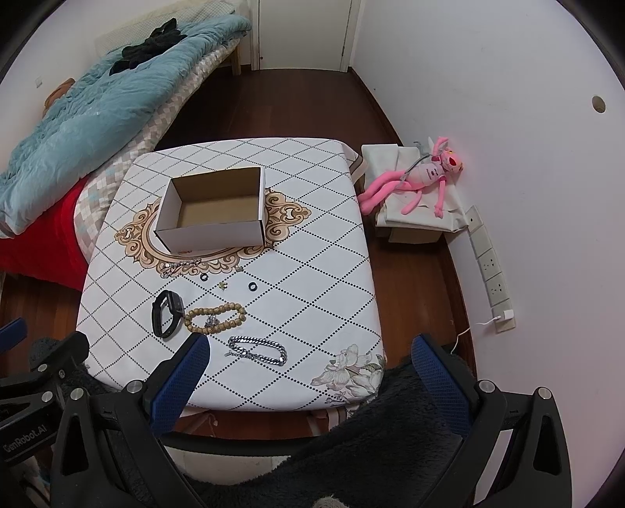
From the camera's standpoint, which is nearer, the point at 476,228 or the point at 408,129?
the point at 476,228

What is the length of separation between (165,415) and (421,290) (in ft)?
3.10

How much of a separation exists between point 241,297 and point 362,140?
1.27m

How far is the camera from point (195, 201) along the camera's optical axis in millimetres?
427

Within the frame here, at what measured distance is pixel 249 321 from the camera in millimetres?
344

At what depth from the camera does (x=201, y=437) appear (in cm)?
29.8

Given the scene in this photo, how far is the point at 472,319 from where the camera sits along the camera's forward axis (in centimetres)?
72.3

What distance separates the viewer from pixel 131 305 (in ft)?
1.08

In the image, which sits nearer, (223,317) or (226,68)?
(223,317)

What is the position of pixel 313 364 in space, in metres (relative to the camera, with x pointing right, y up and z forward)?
(0.005, -0.140, 0.325)

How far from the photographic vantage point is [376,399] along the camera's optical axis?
0.957 ft

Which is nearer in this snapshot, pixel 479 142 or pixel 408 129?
pixel 479 142

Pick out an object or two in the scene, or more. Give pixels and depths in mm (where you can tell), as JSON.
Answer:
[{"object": "white diamond-pattern cloth", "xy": [313, 274], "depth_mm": 386}, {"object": "tiny charm", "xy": [223, 285], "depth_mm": 361}, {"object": "black smart band", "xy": [168, 313]}, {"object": "open white cardboard box", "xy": [213, 213], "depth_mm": 418}, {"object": "silver chain bracelet", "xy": [258, 350]}]

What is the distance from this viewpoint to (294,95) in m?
1.46

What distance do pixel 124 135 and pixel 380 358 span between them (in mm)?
817

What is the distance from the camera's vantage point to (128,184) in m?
0.44

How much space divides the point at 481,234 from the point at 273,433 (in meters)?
0.94

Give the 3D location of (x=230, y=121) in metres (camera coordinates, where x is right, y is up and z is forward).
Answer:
(-0.501, 0.901, 1.253)
